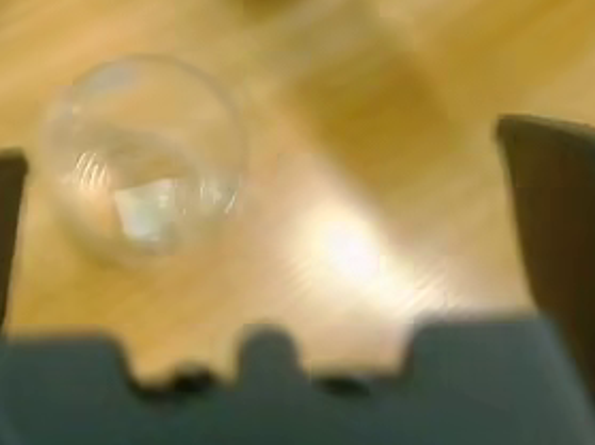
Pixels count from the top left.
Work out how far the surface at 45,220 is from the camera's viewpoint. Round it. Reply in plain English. The range from the camera to the surface at 45,220 is 28 cm.
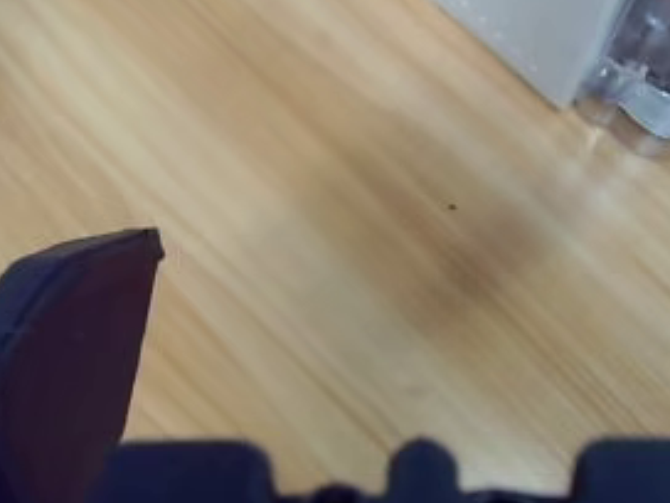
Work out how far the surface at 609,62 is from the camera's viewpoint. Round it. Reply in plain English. The range from the camera to the surface at 609,62 is 31 cm.
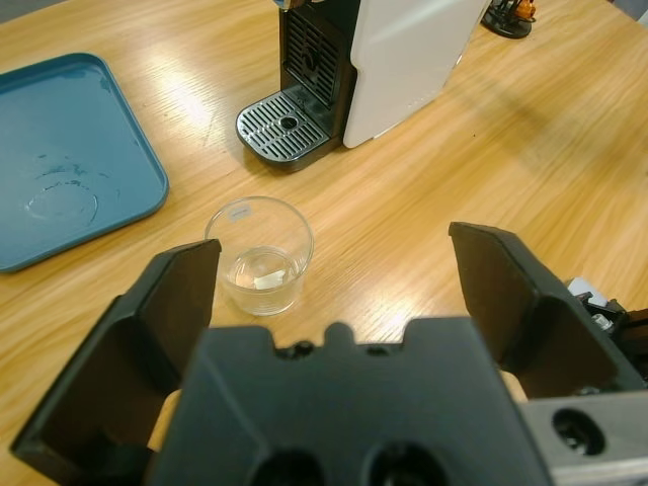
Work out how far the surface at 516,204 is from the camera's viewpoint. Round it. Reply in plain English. The range from the camera to the surface at 516,204 is 36 cm.
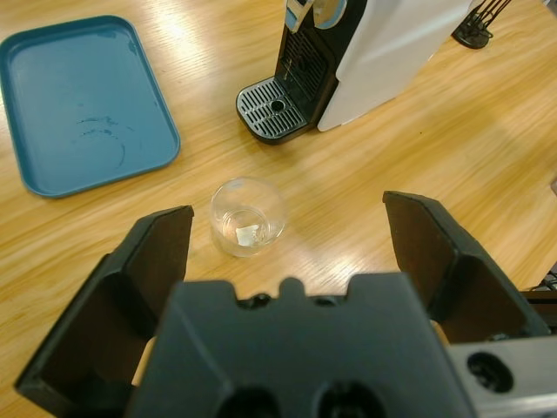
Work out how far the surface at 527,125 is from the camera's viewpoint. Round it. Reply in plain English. The range from the camera to the surface at 527,125 is 49 cm.
